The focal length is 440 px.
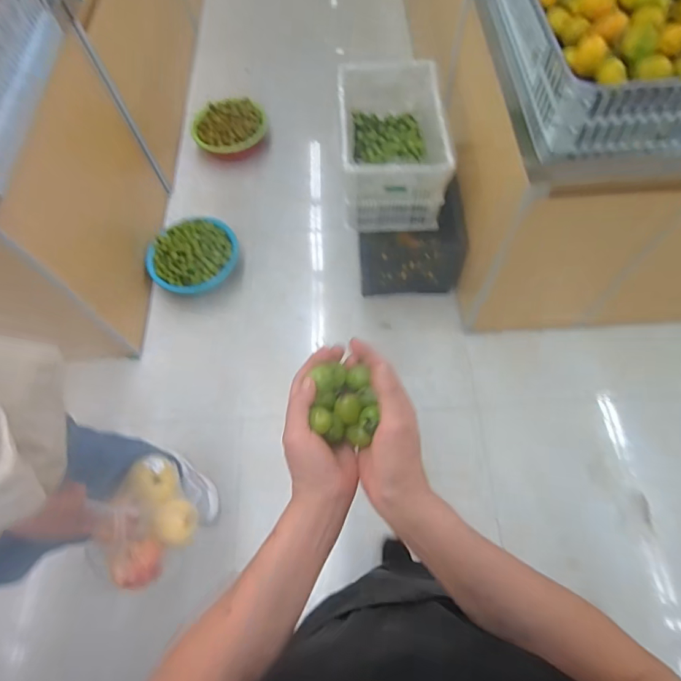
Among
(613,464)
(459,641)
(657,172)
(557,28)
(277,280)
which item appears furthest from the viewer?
(277,280)

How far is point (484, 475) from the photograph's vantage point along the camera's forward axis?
1354mm

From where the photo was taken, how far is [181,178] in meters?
1.99

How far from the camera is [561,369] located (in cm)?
141.0

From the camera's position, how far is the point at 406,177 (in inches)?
49.12

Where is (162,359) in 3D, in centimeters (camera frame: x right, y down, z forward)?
(-64.4, 6.8, 157.5)

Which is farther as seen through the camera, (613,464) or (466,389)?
(466,389)

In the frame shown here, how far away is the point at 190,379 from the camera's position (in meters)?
1.55

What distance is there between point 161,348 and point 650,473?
169.6 centimetres

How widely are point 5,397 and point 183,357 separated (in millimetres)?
1035

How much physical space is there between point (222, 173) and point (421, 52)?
99.5 cm

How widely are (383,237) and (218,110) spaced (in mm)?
1072

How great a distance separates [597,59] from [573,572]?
1256 mm

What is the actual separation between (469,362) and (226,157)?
4.858ft

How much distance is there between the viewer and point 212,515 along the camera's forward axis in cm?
133.0

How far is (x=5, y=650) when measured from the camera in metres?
1.71

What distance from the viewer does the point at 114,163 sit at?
4.948 ft

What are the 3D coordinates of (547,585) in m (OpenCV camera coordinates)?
(0.165, 0.195, 0.347)

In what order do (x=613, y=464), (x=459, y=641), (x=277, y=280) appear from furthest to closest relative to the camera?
(x=277, y=280), (x=613, y=464), (x=459, y=641)

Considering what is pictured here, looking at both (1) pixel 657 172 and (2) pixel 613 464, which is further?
(2) pixel 613 464

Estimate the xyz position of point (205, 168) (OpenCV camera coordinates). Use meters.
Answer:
(-0.627, -0.801, 2.029)

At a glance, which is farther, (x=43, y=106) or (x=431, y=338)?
(x=431, y=338)

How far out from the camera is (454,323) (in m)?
1.56
